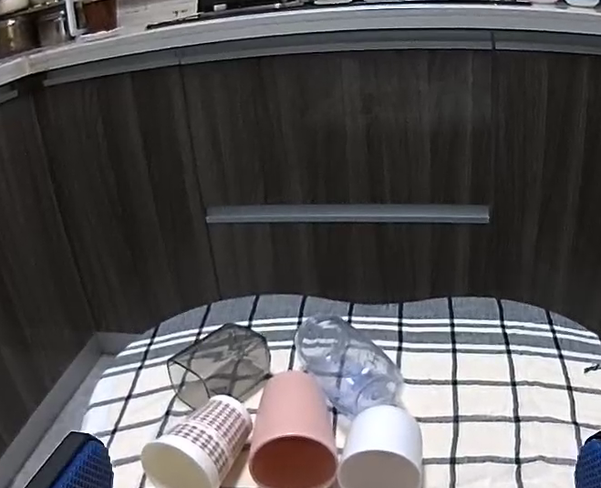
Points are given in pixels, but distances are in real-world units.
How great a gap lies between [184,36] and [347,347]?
0.73 metres

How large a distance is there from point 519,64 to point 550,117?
0.385ft

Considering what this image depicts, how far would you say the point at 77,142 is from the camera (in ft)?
3.91

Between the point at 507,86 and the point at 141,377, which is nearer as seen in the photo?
the point at 141,377

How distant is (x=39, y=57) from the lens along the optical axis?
1.09 meters

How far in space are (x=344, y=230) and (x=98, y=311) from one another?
0.71m

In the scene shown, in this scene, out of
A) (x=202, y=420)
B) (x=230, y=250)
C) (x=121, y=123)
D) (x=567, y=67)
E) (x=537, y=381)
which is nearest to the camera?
(x=202, y=420)

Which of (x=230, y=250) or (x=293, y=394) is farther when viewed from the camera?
(x=230, y=250)

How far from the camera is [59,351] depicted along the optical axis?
1285 mm

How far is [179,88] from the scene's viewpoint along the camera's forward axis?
108.5 centimetres

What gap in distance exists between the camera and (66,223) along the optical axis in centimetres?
130.3

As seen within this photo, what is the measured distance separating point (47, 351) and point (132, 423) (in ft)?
2.67

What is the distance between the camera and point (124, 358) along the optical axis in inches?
25.92

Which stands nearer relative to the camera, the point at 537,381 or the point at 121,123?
the point at 537,381

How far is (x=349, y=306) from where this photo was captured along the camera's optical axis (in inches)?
28.07

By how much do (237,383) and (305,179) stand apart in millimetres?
623

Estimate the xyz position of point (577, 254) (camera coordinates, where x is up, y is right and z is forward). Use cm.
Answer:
(-1.8, 57.0, 105.9)

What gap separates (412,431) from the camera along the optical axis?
43.2cm

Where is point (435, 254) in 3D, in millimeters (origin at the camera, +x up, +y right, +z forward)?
(-20, 277, 1133)

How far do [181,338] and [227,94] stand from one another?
1.862 feet

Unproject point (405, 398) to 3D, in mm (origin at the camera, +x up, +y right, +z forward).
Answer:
(-155, 105, 545)

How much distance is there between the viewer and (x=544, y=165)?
1001 millimetres

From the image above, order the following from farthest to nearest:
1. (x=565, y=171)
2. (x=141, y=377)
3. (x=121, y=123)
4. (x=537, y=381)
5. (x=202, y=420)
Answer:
1. (x=121, y=123)
2. (x=565, y=171)
3. (x=141, y=377)
4. (x=537, y=381)
5. (x=202, y=420)
